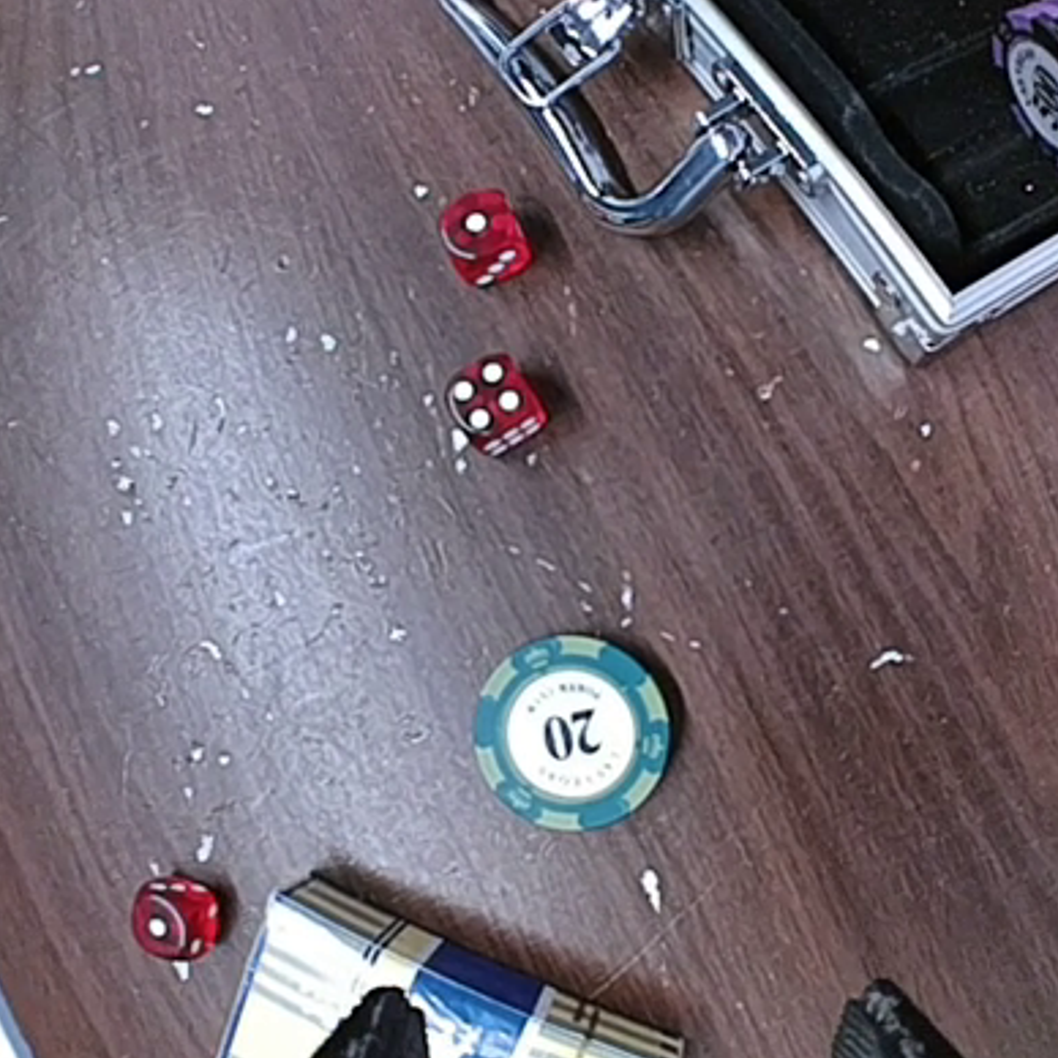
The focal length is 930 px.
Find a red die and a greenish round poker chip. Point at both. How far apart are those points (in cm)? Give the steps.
Red die: at (478, 227), depth ≈ 18.6 cm
Greenish round poker chip: at (576, 734), depth ≈ 18.2 cm
Gap across the image ≈ 10.6 cm
Depth gap = 18.6 − 18.2 = 0.4 cm
Straight-line distance = √(gap across the image² + depth gap²) = √(10.6² + 0.4²) = 10.6 cm
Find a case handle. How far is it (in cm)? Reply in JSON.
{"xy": [593, 23], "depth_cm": 18.3}
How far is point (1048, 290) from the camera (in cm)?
18.9
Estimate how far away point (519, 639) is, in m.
0.192
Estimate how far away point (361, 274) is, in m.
0.204
